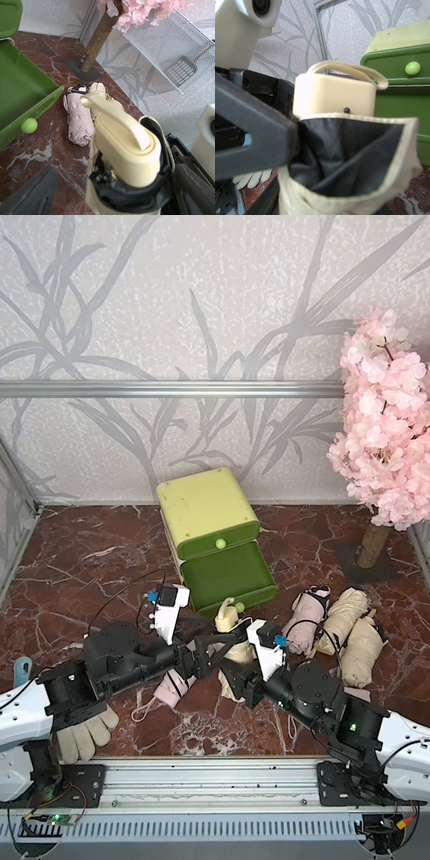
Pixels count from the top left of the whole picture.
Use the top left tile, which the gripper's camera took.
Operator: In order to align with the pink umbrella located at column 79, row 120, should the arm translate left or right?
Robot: For the pink umbrella located at column 79, row 120, it's left.
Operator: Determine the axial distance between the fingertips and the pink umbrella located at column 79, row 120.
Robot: It's 8.8 inches.
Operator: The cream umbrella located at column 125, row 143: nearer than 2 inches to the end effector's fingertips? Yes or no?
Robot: Yes.
